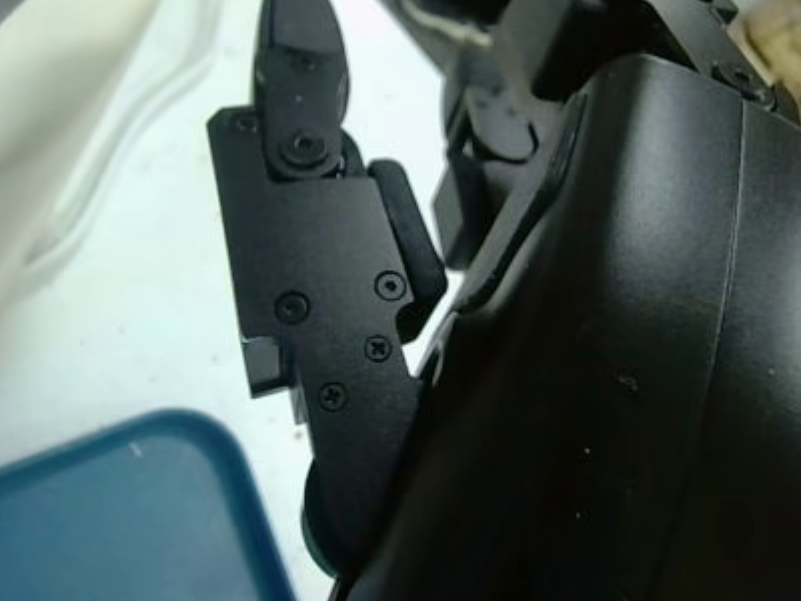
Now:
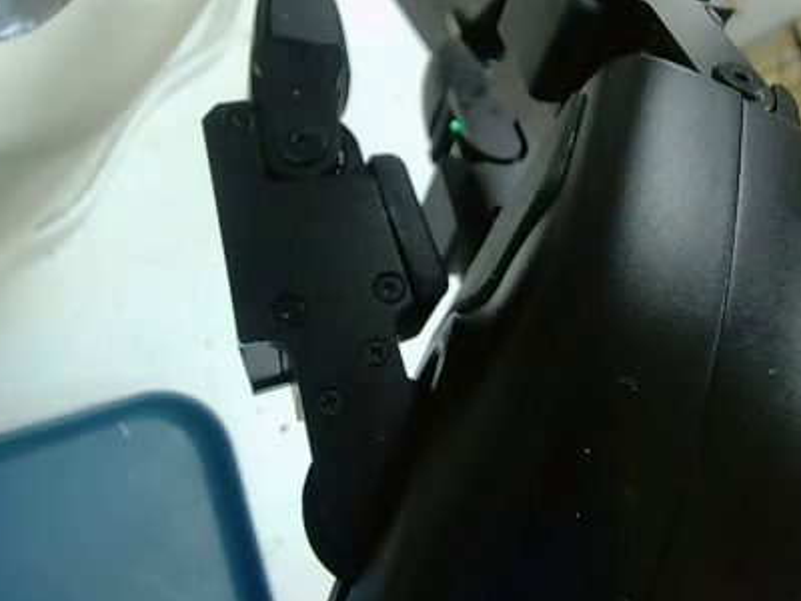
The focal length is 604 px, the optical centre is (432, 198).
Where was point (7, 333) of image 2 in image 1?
[11, 364]
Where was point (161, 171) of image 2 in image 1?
[153, 191]
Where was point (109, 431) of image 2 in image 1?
[121, 452]
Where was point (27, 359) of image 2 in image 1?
[33, 388]
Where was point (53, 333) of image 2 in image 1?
[57, 360]
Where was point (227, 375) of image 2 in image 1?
[235, 390]
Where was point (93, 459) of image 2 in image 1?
[107, 480]
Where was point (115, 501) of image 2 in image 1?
[133, 520]
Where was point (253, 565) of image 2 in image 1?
[277, 573]
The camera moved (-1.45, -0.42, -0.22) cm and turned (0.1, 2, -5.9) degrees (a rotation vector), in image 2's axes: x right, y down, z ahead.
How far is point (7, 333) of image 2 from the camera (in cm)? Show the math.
Same point in image 1: (11, 364)
Lens distortion: small
Corrected for the turn = (11, 364) rotated by (-0.1, -2, 5.9) degrees = (-37, 323)
Disparity in x = -37 - 7 = -44 px
Pixels from centre = -37 - 432 = -469 px
Depth = (focal length * move right - pixels from centre * move ahead) / disparity = (604 * (-1.45) - (-469) * (-0.22)) / (-44) = (-875.8 - 103.18) / (-44) = -978.98 / (-44) = 22.2 cm
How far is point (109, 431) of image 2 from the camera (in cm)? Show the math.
Same point in image 1: (121, 452)
Lens distortion: small
Corrected for the turn = (121, 452) rotated by (-0.1, -2, 5.9) degrees = (68, 423)
Disparity in x = 68 - 109 = -41 px
Pixels from centre = 68 - 432 = -364 px
Depth = (focal length * move right - pixels from centre * move ahead) / disparity = (604 * (-1.45) - (-364) * (-0.22)) / (-41) = (-875.8 - 80.08) / (-41) = -955.88 / (-41) = 23.3 cm
